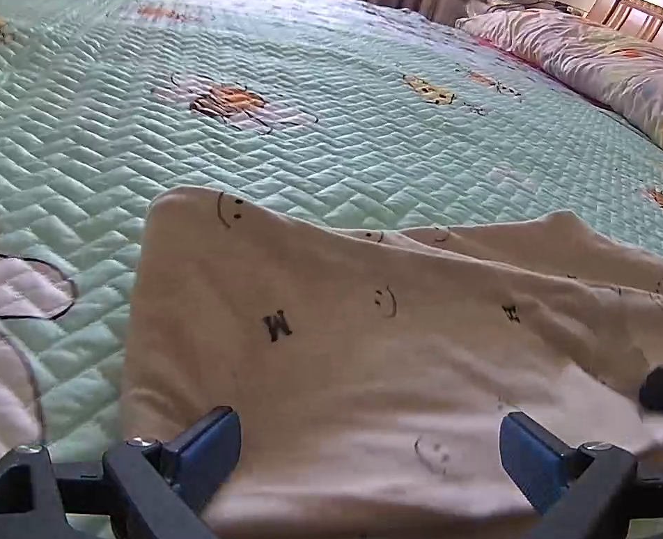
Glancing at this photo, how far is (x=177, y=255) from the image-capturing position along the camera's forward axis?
7.23 inches

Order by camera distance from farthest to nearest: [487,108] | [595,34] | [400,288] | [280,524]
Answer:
1. [595,34]
2. [487,108]
3. [400,288]
4. [280,524]

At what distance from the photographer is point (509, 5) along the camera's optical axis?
206.6 centimetres

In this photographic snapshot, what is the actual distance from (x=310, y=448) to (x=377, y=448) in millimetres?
22

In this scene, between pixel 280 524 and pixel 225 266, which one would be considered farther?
pixel 225 266

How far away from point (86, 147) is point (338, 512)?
0.860 feet

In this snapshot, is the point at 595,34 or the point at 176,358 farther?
the point at 595,34

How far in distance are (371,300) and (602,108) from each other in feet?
4.10

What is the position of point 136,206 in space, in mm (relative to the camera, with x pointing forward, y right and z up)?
(248, -99, 32)

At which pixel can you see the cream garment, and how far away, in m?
[364,331], 0.207 m

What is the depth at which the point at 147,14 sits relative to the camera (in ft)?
2.19

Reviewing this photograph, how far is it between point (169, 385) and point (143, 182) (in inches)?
5.95

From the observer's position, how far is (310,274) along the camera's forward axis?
21.3 centimetres

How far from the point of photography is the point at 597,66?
121.4cm

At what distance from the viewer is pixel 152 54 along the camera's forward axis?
0.49 meters

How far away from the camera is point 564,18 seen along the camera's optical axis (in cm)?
152.4

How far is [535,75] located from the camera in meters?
1.30

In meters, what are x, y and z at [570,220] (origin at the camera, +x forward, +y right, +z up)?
(0.329, 0.162, 0.035)

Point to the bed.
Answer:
(85, 93)
